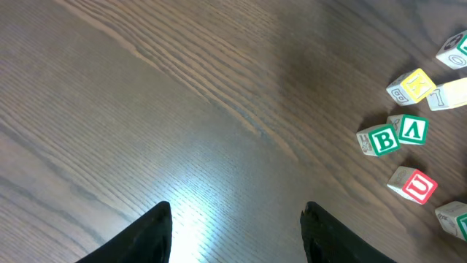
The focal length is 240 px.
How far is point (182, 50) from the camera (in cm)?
31.7
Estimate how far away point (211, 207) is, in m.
0.310
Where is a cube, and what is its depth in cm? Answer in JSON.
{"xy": [376, 138], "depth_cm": 27.2}
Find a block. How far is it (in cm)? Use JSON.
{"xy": [411, 183], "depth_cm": 26.9}
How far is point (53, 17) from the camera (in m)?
0.328
